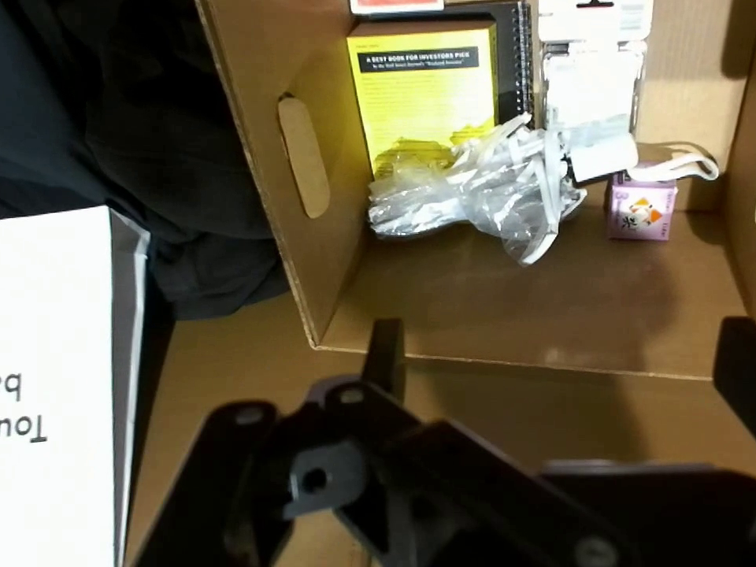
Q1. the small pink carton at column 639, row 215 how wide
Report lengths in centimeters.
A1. 6.4 centimeters wide.

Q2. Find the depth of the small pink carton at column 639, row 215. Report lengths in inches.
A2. Its depth is about 23.6 inches.

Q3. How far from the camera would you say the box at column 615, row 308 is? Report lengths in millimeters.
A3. About 544 millimeters from the camera.

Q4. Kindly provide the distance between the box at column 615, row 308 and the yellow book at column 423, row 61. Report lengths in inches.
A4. About 11.9 inches apart.

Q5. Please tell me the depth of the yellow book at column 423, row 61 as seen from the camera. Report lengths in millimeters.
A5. The yellow book at column 423, row 61 sits about 565 millimeters away.

